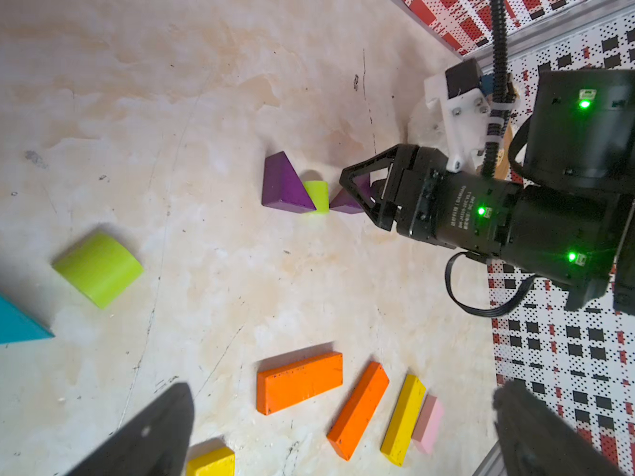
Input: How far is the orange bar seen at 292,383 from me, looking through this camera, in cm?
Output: 27.9 centimeters
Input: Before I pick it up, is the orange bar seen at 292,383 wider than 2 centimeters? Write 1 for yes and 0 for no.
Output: 1
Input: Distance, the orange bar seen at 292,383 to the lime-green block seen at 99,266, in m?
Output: 0.173 meters
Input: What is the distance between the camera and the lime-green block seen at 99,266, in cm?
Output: 18.7 centimeters
